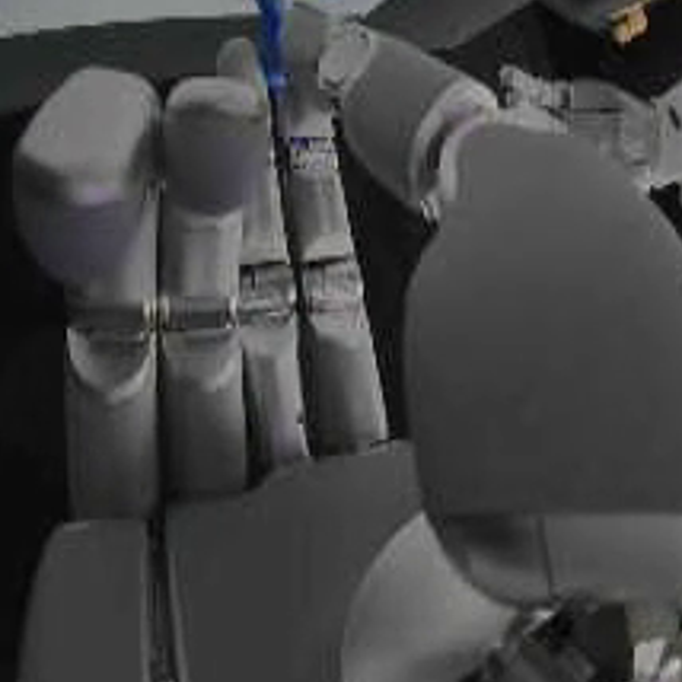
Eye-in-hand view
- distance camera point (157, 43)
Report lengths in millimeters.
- I'd say 273mm.
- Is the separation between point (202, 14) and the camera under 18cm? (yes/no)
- No.
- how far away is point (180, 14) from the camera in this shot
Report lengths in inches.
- Around 8.9in.
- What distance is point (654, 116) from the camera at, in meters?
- I'd estimate 0.256m.
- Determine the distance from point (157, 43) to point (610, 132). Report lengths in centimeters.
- Roughly 36.1cm in a straight line.
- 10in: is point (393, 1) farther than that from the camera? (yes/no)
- Yes.
